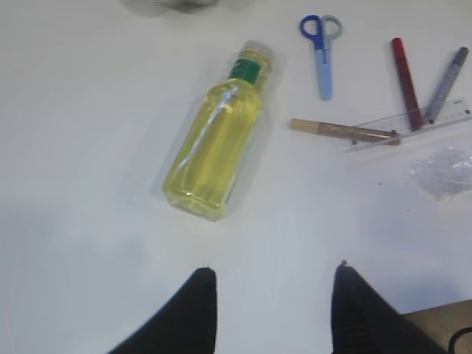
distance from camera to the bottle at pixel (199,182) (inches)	15.1
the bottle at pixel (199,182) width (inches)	2.3
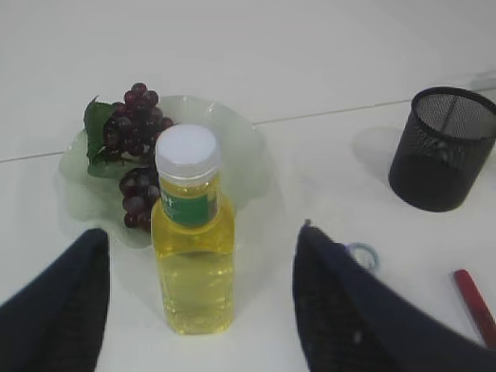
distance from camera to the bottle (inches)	12.0
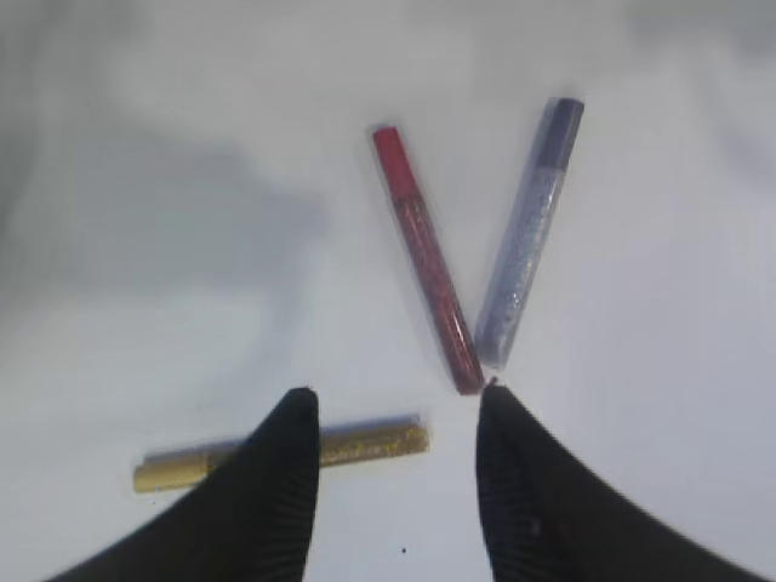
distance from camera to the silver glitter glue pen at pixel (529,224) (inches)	10.7
